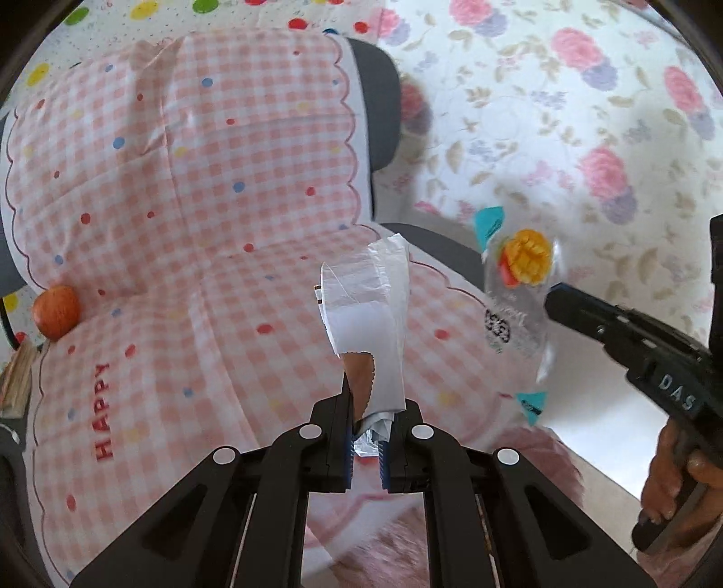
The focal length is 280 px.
the surface at (317, 346) depth from viewpoint:
24.5 centimetres
the surface at (427, 188) depth (from camera):
64.9 centimetres
the surface at (317, 346) ↔ the surface at (352, 197) distance:
29.6 centimetres
extra camera distance the surface at (246, 82) compared to the surface at (132, 372):
7.0 centimetres
3D distance between the surface at (132, 372) and the surface at (427, 188):
69.6 centimetres
